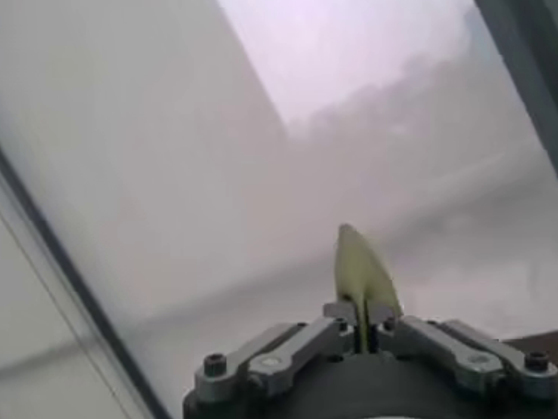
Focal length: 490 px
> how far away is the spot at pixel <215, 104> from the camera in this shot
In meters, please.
Depth: 0.522m.
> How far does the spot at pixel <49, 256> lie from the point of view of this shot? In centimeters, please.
66.1cm from the camera.
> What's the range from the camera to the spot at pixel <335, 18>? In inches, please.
It's 17.6in away.
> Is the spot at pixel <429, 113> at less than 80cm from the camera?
yes
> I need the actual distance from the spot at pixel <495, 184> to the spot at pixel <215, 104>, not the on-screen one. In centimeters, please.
29.6cm or so.
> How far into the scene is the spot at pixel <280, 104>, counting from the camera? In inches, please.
It's roughly 19.5in from the lens.
